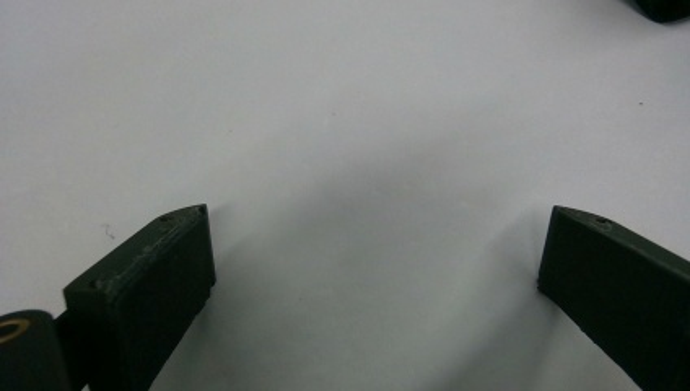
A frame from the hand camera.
Is distance camera to the point at (581, 269) smaller than 120 mm?
Yes.
Please tell me the depth of the point at (275, 131) as seen from the camera. (Unit: millimeters) A rough figure will do.
121
Please report the distance between the lens and the point at (684, 235). (Unit: millimeters) A rough figure will do.
102
I'm trying to tell which is farther from the camera, the point at (630, 212) or the point at (606, 307).
point at (630, 212)
